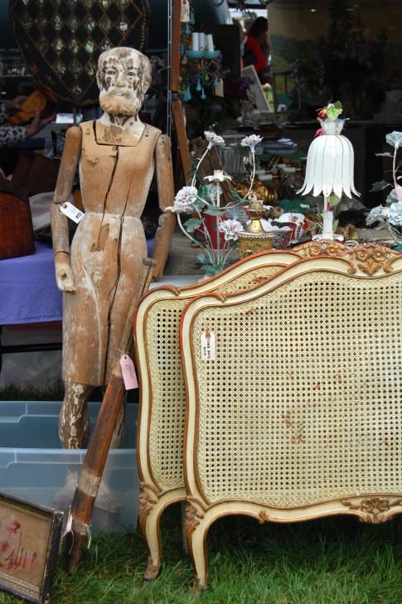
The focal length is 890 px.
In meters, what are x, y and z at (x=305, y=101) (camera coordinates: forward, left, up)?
(7.93, -0.94, 1.80)

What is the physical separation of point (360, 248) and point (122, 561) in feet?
4.12

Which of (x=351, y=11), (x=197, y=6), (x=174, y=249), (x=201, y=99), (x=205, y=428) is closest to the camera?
(x=205, y=428)

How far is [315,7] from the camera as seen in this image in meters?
8.73

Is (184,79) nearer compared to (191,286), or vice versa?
(191,286)

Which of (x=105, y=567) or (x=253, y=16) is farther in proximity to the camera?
(x=253, y=16)

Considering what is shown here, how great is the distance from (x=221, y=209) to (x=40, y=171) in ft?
5.63

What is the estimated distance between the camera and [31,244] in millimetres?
3621

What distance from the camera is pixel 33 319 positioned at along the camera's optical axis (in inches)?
139

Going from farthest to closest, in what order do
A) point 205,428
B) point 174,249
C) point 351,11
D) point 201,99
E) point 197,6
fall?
1. point 351,11
2. point 197,6
3. point 201,99
4. point 174,249
5. point 205,428

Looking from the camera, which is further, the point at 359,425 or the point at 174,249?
the point at 174,249

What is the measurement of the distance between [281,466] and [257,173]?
2055mm

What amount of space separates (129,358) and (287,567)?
0.82 metres

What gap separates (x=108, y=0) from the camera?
3451mm

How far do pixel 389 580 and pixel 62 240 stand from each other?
5.04 ft

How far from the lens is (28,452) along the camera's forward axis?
2918mm

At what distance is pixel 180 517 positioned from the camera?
315 centimetres

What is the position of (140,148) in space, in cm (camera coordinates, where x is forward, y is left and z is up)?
(297, 20, 52)

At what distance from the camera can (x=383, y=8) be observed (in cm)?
844

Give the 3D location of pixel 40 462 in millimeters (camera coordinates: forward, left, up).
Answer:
(2926, 531, -531)

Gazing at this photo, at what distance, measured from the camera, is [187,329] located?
8.20 ft

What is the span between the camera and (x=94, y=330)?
296 cm

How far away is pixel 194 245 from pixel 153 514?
45.3 inches
